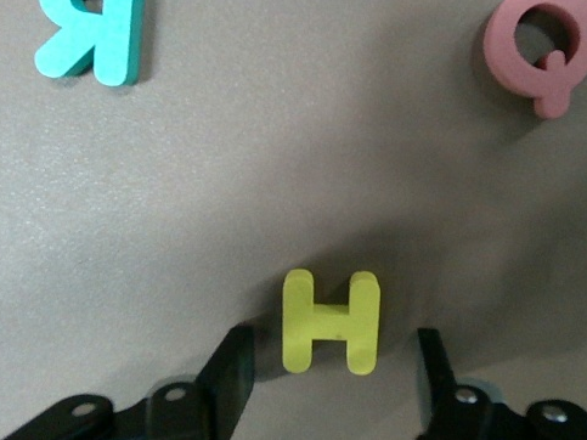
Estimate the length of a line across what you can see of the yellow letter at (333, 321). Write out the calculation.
True size ≈ 2.9 cm
Edge pixels: (283, 320), (378, 323)
Apparent size = sqrt((378 - 283)^2 + (323 - 320)^2) = 95 px
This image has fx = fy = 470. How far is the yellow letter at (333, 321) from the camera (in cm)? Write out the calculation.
Distance from the camera = focal length * true size / apparent size = 470 * 2.9 / 95 = 14.3 cm
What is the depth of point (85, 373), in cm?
15.2
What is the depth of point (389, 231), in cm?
14.6
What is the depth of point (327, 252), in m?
0.147
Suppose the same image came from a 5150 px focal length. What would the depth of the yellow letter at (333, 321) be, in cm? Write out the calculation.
Distance from the camera = focal length * true size / apparent size = 5150 * 2.9 / 95 = 157.2 cm
